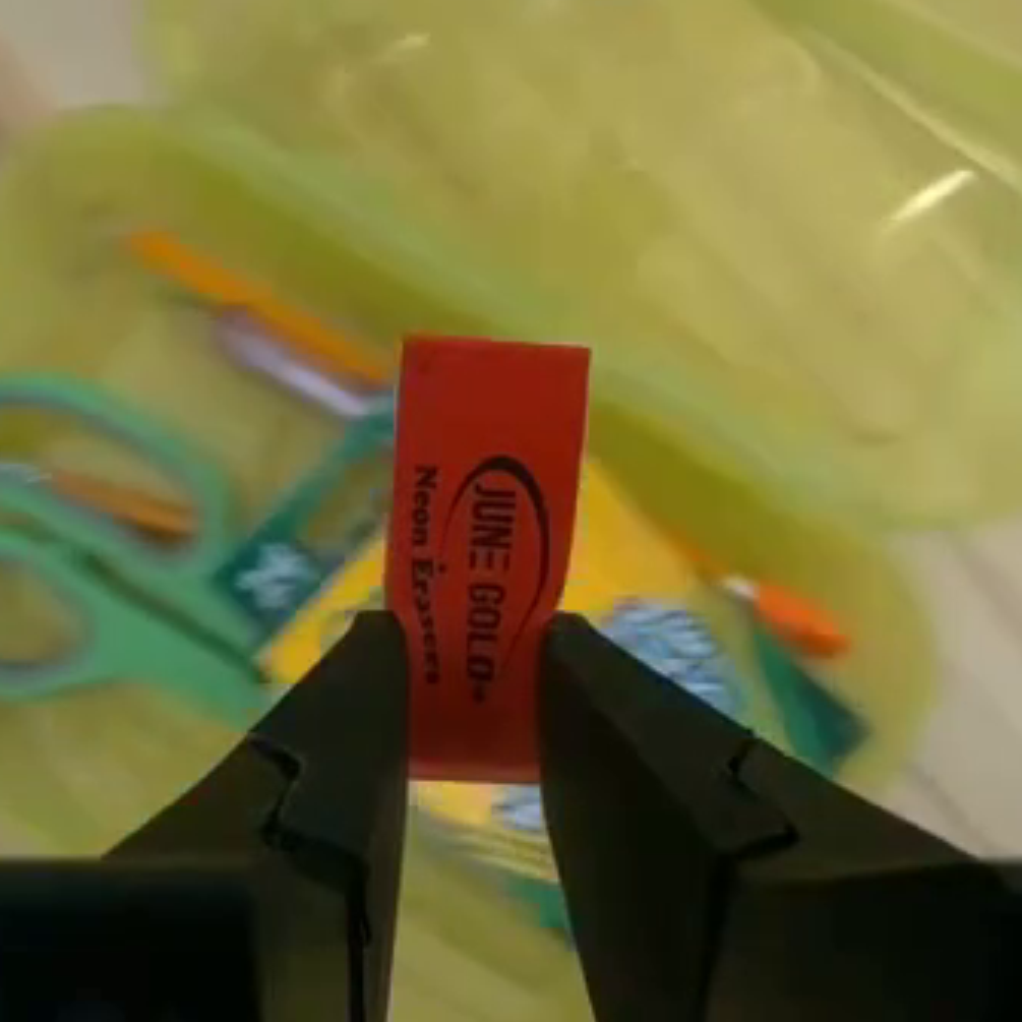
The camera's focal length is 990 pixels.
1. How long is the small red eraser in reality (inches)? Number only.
1.7
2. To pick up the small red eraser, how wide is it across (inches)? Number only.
0.7
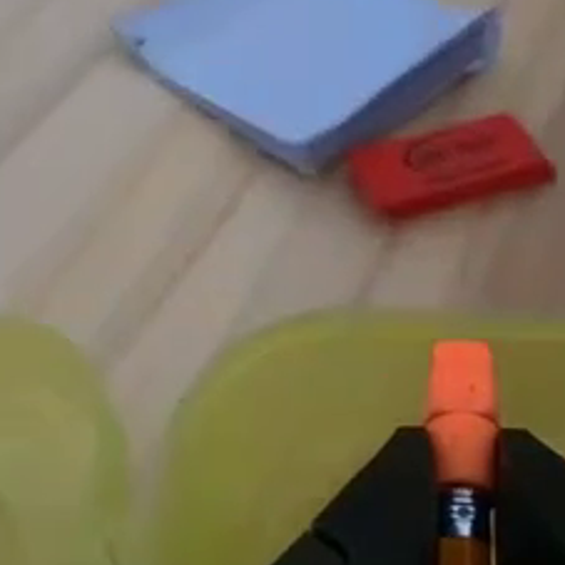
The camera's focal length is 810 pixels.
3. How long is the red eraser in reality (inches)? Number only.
1.9
